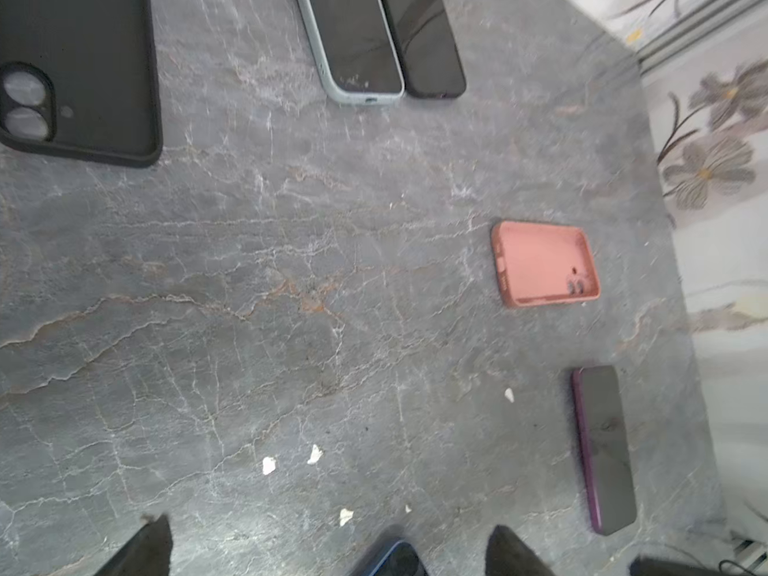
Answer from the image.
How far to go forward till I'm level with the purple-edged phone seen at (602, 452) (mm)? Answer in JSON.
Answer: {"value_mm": 216}
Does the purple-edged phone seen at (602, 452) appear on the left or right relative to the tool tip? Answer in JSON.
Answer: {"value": "right"}
